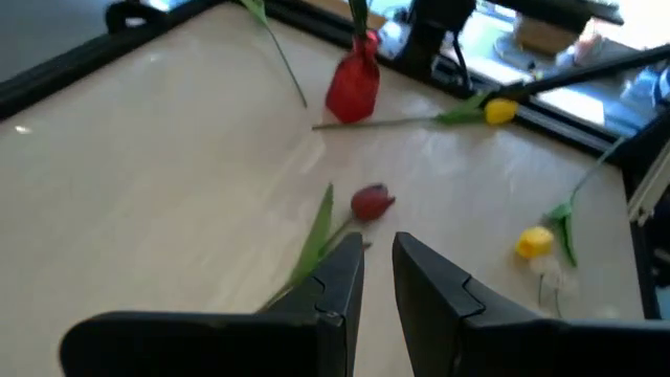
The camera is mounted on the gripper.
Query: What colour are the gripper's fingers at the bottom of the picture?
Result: Black.
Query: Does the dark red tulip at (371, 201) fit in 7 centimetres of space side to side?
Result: yes
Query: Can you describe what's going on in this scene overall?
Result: A black gripper hovers over a pale, slightly shiny tabletop with a dark frame. Several tulip-like flowers in red and yellow are scattered across it, along with a small red vase-like object holding a green stem. Behind the table is a bright, cluttered background.
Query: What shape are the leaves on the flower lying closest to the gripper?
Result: Long, narrow and pointed.
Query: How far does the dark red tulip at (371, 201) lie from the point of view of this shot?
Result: I'd estimate 36.6 centimetres.
